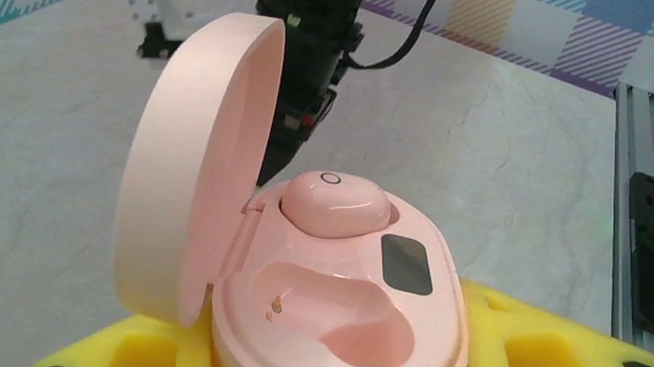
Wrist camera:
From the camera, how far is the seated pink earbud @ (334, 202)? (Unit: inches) 3.4in
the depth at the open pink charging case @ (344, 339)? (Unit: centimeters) 6.7cm
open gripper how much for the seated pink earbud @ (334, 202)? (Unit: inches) 0.8in
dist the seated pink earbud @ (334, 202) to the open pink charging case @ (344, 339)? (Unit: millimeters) 25mm
